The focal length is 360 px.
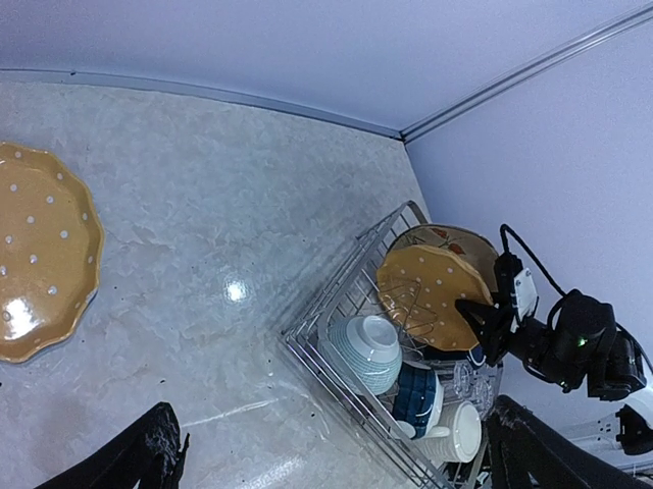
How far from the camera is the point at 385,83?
2.139 ft

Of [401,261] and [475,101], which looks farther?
[475,101]

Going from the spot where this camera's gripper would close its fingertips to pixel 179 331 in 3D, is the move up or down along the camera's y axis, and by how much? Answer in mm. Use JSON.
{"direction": "down", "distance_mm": 41}

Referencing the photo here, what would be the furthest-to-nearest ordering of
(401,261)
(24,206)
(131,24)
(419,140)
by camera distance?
(419,140) > (401,261) > (131,24) > (24,206)

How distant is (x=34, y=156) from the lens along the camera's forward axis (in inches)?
9.94

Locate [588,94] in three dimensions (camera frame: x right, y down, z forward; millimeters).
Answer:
(585, -339, 611)

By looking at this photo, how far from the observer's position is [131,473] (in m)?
0.065

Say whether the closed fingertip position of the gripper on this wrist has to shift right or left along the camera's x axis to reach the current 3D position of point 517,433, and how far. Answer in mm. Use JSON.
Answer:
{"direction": "right", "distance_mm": 47}

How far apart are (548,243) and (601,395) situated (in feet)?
1.573

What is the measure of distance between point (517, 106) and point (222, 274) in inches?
29.62

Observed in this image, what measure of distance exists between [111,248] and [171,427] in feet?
0.979

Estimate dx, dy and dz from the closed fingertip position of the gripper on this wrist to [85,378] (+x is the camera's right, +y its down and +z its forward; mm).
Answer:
(-226, 73, 172)

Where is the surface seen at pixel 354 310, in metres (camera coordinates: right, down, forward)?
(0.041, 0.100, 0.549)

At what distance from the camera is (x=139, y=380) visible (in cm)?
30.4

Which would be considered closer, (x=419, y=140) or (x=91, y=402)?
(x=91, y=402)

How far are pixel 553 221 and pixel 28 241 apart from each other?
35.62 inches

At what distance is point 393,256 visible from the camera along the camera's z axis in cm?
51.4

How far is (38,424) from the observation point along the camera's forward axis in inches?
8.58

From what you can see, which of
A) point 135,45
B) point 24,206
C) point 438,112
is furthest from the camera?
point 438,112

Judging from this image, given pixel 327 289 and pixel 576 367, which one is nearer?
pixel 576 367

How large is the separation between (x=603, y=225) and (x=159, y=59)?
88.1cm

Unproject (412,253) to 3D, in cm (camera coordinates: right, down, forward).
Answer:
(11.8, 1.1, 49.3)

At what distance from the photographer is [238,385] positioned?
0.378 meters

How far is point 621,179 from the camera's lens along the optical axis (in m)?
0.587

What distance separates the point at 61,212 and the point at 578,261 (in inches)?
35.54

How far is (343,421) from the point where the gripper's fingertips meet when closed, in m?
0.419

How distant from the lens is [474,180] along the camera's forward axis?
0.829 m
